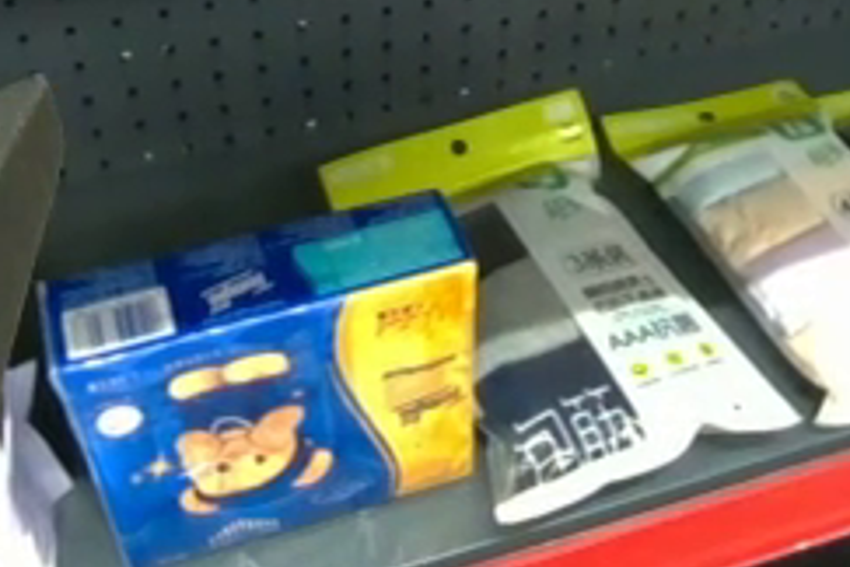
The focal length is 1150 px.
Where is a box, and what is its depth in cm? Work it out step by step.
Location: (264, 358)
Opposite edges: (74, 432), (475, 332)
Size in the image = √((475 - 74)² + (432 - 332)²) = 413 px
Physical size ≈ 15.8 cm
Distance from the camera = focal length · physical size / size in the image = 1150 · 15.8 / 413 = 44.0 cm
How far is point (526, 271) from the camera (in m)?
0.57
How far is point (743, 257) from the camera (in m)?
0.61
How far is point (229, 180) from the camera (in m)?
0.67
